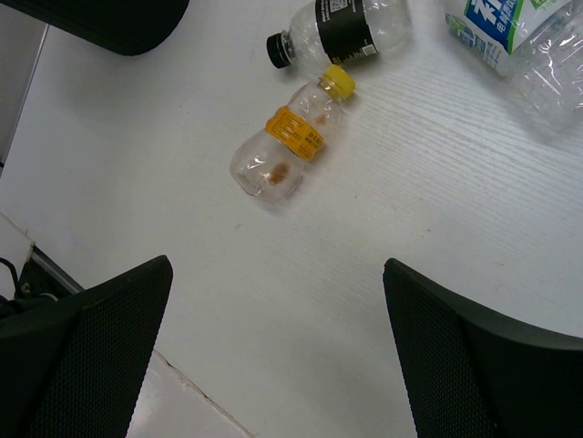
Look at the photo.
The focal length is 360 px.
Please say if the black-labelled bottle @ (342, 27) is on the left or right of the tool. Right
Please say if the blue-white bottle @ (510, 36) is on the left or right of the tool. Right
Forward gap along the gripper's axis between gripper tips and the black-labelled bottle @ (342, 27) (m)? 0.247 meters
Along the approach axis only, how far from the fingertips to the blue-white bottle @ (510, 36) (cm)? 18.7 centimeters
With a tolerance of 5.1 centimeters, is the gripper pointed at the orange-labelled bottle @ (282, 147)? No
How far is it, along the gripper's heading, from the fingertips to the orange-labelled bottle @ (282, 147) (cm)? 19.9 centimeters
